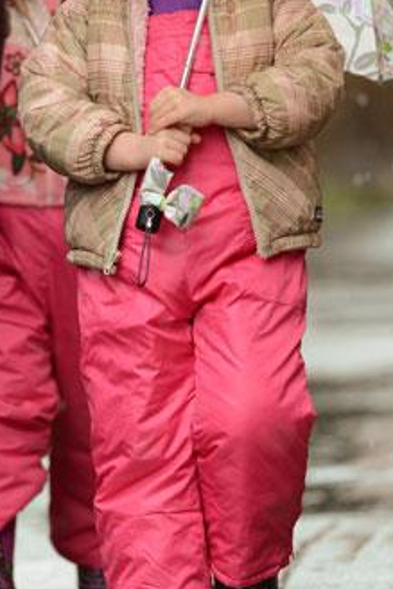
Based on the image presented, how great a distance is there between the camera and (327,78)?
10066mm

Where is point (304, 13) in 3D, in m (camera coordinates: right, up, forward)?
(0.22, 0.57, 10.20)

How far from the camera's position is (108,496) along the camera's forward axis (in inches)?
392

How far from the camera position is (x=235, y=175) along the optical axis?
393 inches

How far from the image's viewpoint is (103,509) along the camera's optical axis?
9.97 metres

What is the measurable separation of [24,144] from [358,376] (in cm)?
885

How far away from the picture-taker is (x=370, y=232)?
3482 cm

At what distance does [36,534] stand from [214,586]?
4482 millimetres

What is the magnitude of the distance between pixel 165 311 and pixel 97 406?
25 centimetres

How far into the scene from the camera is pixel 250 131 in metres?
9.86

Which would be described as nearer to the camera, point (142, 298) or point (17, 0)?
point (142, 298)

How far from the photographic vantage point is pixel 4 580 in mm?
11386

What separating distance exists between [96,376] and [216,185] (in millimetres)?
452

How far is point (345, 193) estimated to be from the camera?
42.2m

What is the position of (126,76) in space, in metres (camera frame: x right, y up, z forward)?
(-0.14, 0.44, 10.06)

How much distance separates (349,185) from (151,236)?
3302 cm

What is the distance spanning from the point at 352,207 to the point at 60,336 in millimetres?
28130

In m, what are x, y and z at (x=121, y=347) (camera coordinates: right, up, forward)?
(-0.15, -0.10, 9.95)

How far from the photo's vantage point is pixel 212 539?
989 cm

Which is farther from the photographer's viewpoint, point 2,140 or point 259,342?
point 2,140

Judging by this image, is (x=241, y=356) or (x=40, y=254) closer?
(x=241, y=356)
